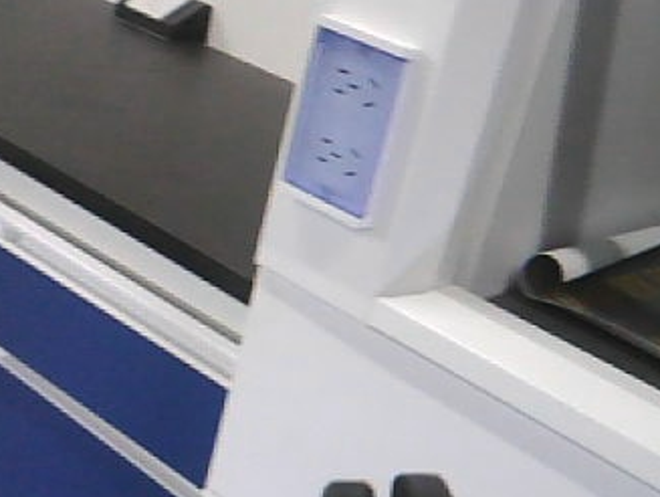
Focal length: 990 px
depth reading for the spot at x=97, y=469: 101.5 cm.
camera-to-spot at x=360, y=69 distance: 59.3 cm.
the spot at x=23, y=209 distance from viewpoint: 106.4 cm.
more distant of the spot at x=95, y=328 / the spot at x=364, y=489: The spot at x=95, y=328.
